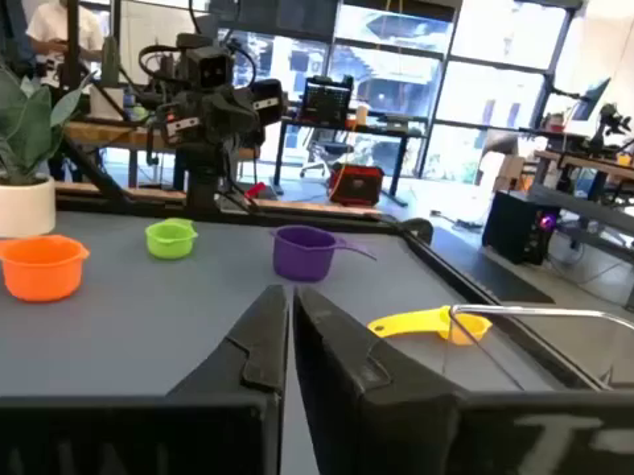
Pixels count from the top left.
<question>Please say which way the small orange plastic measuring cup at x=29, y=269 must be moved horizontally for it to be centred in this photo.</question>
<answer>right</answer>
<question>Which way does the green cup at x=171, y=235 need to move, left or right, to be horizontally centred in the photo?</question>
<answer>right</answer>
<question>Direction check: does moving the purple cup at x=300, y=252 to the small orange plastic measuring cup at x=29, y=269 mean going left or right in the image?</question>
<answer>left</answer>
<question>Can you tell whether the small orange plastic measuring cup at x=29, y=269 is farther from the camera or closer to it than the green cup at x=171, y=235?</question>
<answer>closer</answer>
